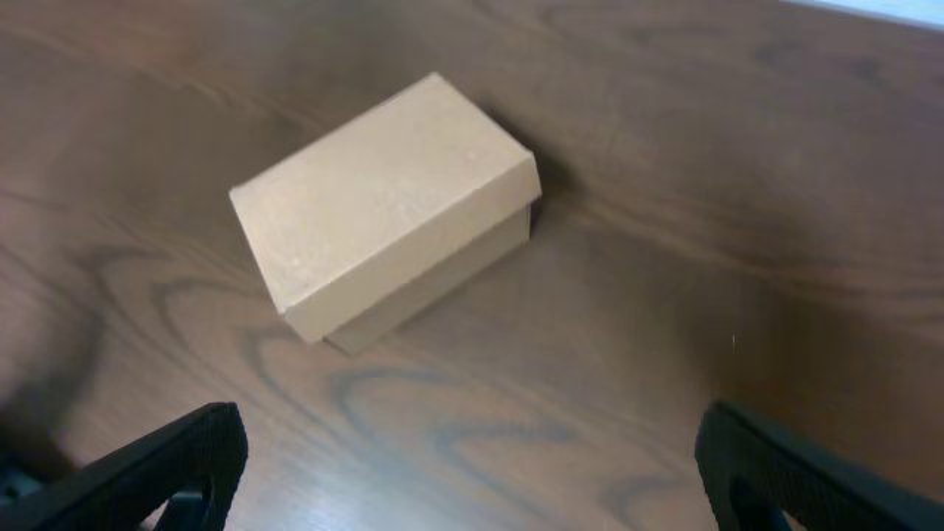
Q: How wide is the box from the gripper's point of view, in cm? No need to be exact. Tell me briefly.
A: Side to side, the width of the box is about 19 cm.
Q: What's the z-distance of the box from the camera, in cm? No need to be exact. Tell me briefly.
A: The box has a depth from the camera of 32 cm.
